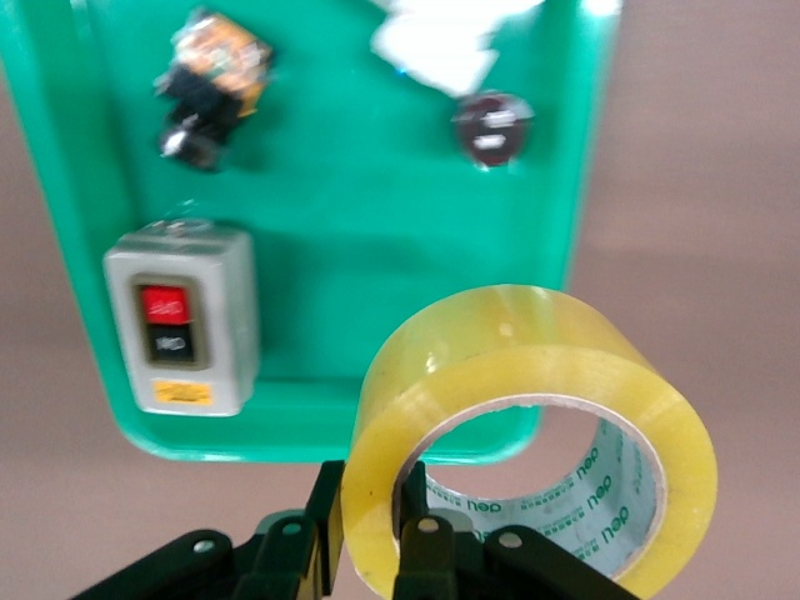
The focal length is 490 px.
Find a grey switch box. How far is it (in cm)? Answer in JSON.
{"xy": [183, 319], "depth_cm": 23.6}
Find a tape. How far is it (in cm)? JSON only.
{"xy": [538, 363], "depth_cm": 12.0}
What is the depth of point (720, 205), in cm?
26.5
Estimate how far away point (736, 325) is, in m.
0.300
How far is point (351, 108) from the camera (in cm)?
24.0
